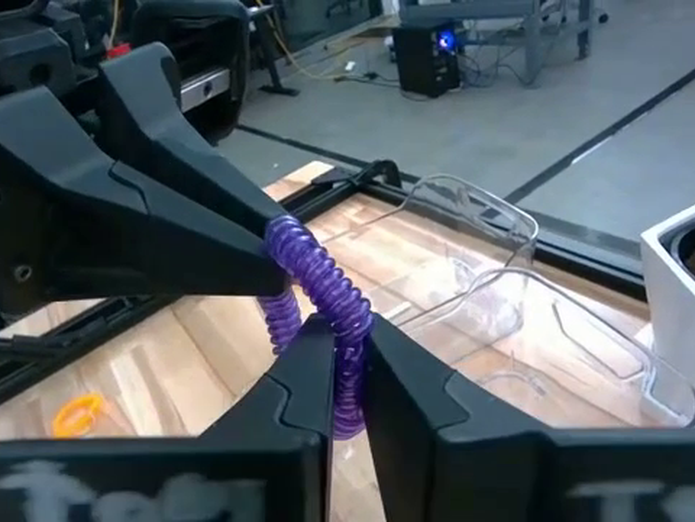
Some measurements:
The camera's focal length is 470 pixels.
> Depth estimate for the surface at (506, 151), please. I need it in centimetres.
264.2cm or so.
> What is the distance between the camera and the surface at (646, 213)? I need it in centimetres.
The depth is 195.0cm.
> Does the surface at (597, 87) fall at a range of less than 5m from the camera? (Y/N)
Y
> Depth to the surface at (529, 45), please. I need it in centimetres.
The surface at (529, 45) sits about 325.3cm away.
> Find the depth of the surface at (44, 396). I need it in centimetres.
Somewhere near 54.1cm.
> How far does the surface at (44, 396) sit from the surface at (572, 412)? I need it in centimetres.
approx 57.0cm
